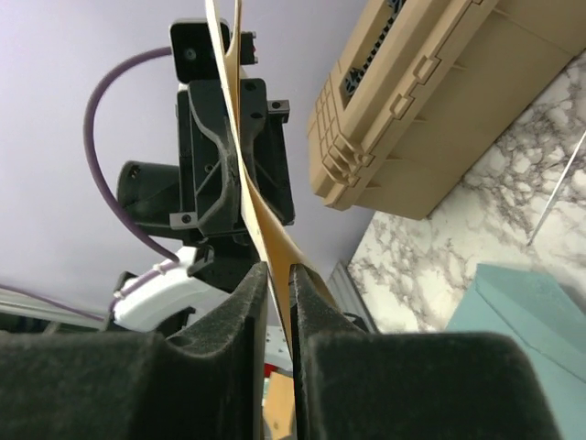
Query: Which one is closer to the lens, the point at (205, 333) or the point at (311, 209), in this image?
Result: the point at (205, 333)
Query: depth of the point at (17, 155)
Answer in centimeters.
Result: ~69.7 centimeters
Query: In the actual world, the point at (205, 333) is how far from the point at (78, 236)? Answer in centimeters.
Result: ~84.5 centimeters
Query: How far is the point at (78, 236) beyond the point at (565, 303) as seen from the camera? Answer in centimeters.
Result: ~43.1 centimeters
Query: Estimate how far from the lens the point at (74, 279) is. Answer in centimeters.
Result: ~83.0 centimeters
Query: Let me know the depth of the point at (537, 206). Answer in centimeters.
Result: ~42.8 centimeters
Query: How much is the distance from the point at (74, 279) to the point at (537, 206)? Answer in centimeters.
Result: ~91.5 centimeters
